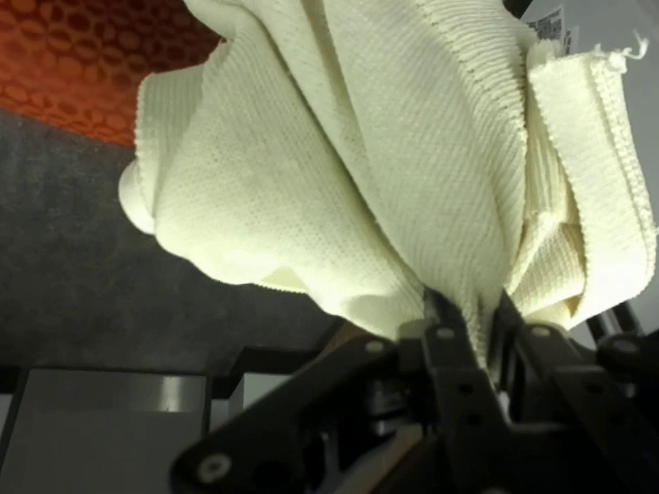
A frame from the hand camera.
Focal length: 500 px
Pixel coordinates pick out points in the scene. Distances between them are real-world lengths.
pixel column 481, row 116 to pixel column 148, row 51 straight line - 27.8 cm
pixel column 544, row 361 z distance from camera - 11.0 cm
pixel column 657, row 348 observed depth - 11.4 cm
